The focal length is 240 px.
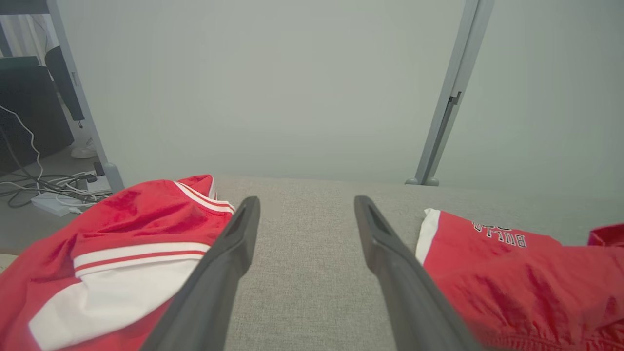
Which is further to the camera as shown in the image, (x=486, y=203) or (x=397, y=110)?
(x=397, y=110)

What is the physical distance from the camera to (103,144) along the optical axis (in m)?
0.704

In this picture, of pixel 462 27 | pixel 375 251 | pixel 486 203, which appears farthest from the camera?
pixel 462 27

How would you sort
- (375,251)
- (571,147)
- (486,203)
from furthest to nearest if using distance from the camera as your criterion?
(571,147) → (486,203) → (375,251)

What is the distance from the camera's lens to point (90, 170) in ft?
3.919

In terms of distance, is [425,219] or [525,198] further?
[525,198]

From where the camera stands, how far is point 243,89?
631mm

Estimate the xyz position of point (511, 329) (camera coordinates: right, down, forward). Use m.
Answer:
(0.143, 0.104, 0.166)

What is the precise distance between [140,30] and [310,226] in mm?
647

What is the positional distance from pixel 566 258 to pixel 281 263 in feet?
0.846

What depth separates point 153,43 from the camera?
0.571 meters

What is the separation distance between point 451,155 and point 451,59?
0.277 metres

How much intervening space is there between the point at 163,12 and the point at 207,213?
1.809 ft

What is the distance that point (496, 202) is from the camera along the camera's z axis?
0.407 metres

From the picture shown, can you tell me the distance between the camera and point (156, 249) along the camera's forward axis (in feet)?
0.677

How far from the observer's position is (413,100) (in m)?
0.643

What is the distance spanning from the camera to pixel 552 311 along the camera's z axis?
158 millimetres

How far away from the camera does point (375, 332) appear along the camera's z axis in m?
0.198

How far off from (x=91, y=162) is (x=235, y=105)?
118.1cm

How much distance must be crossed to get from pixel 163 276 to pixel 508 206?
496 millimetres

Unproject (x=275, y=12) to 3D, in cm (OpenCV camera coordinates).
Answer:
(-8.8, -40.5, 54.6)

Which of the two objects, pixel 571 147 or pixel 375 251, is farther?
pixel 571 147

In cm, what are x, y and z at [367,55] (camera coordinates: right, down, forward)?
(13.5, -32.7, 59.0)
